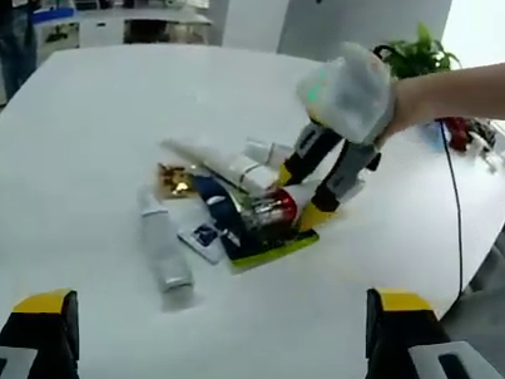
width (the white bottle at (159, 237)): 3.2 cm
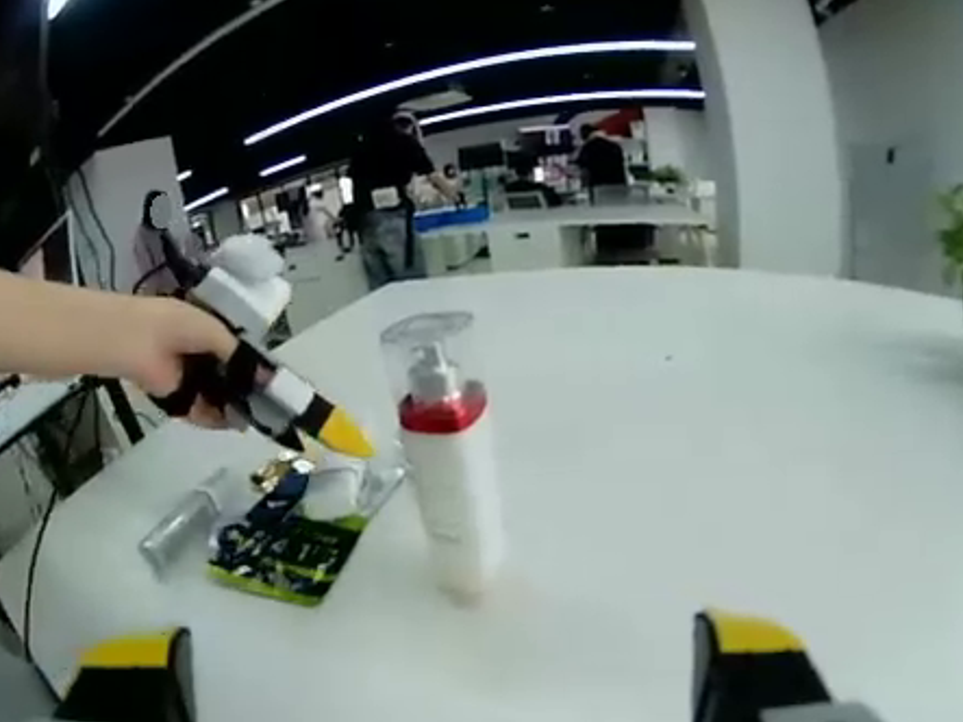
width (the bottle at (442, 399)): 4.3 cm
